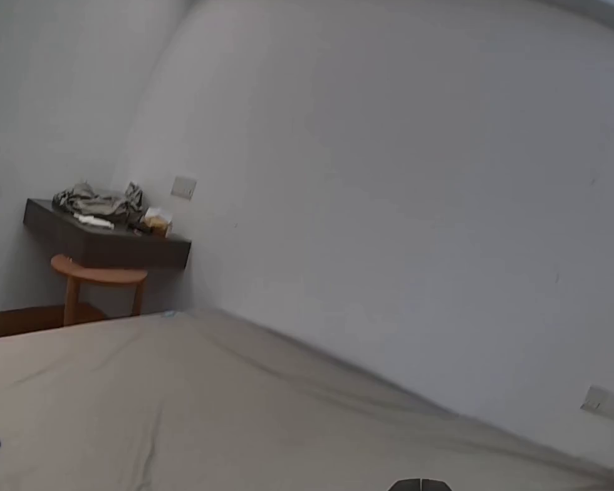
| the spot at <289, 392> range from camera | 1.046 metres |
| the spot at <588, 71> range from camera | 1.083 metres |
| the spot at <477, 448> range from camera | 0.901 metres |
| the spot at <278, 220> range from camera | 1.616 metres |
